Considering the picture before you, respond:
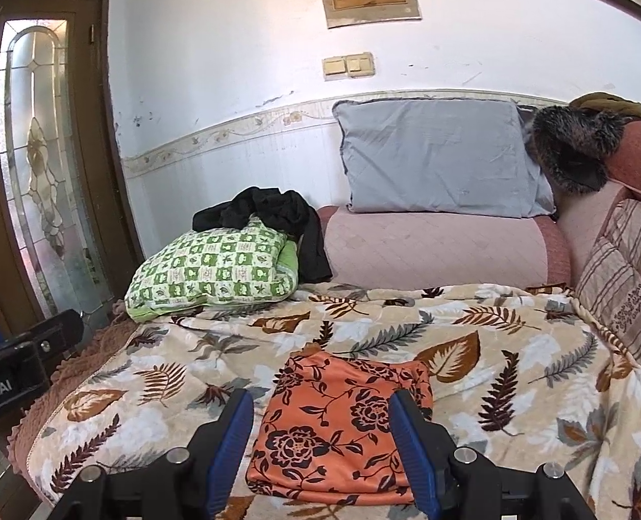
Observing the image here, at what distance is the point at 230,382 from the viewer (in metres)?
0.551

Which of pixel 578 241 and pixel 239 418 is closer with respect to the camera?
pixel 239 418

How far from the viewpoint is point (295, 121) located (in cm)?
104.3

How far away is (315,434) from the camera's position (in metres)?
0.361

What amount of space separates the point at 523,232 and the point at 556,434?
579 mm

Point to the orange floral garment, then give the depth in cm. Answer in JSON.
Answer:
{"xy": [338, 432], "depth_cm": 36.4}

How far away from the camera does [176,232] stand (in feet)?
4.385

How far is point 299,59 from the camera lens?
96.2 centimetres

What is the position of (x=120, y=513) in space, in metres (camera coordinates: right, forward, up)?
(-0.055, 0.050, -0.064)

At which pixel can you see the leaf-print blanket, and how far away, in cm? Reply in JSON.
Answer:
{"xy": [542, 360], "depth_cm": 47.6}

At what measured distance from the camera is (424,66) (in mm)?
866

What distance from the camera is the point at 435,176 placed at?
2.788 ft

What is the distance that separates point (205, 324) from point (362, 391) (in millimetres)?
461

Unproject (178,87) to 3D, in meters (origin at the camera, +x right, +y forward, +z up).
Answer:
(-0.586, 1.098, 0.761)

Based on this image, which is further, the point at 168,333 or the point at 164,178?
the point at 164,178

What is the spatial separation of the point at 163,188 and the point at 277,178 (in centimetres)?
56.5

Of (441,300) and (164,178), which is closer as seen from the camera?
(441,300)

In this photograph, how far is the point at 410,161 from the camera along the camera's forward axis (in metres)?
0.865

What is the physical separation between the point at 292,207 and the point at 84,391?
73.9 cm
